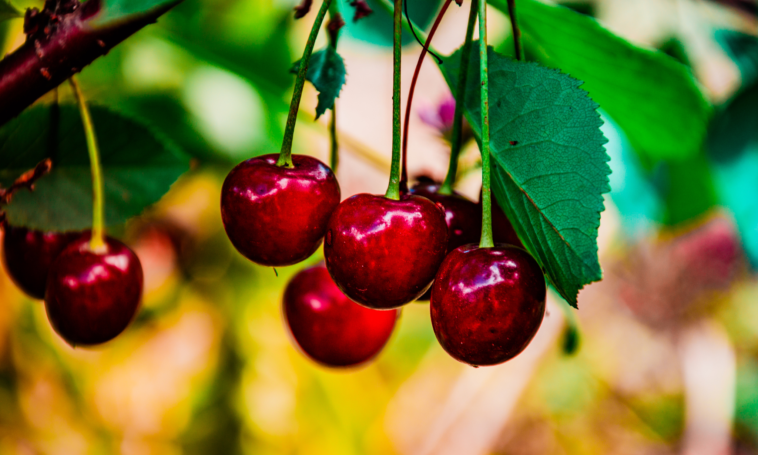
### Tell me how long the cherry cluster at 382,263 is, end to end.
around 6.1 centimeters

### I want to know how far the green leaf at 543,162 is from the camera.
around 11.8 centimeters

### The red cherry at 487,303 — how wide is it in reality?
around 2.1 centimeters

### Is the cherry at 384,248 more than 1 centimeter wide, edge to edge?
yes

### Judging from the image, how far is the cherry at 384,248 from the green leaf at 543,162?
around 3.1 centimeters

### How long is the cherry stem at 96,171, as best you can tell?
around 4.0 centimeters

